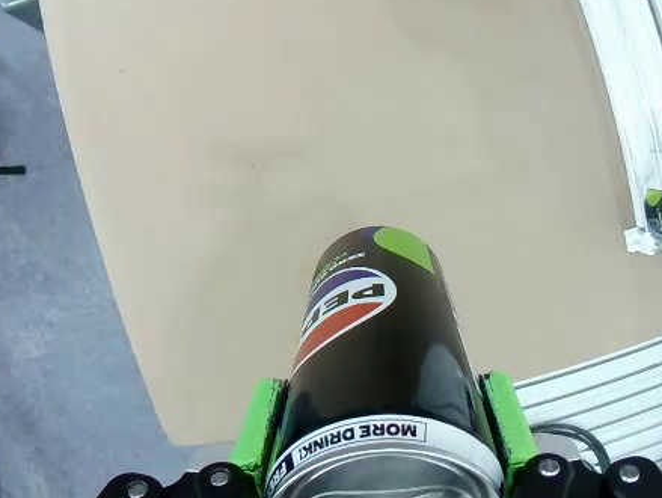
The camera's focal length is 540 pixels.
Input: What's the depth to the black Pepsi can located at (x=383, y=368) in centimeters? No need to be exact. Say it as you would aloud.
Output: twelve centimetres
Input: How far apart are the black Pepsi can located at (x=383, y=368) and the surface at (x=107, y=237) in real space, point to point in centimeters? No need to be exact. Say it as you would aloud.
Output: forty-four centimetres
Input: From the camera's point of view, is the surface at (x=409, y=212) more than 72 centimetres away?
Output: no
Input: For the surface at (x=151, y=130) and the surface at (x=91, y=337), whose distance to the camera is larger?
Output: the surface at (x=91, y=337)
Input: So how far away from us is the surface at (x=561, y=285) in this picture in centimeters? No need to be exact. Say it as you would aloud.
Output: forty-six centimetres
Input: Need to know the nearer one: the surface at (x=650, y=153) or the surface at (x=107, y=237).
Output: the surface at (x=650, y=153)
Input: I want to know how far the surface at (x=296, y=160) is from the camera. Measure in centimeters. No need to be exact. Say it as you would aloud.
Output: forty-six centimetres
